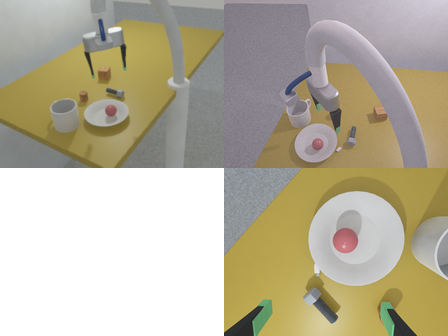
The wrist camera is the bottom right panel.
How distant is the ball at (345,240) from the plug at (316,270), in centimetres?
9.2
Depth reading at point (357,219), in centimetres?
27.5
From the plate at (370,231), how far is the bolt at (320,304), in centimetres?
16.5
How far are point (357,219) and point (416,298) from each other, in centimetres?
19.0
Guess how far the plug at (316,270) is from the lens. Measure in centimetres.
29.8
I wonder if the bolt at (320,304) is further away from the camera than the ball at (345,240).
yes
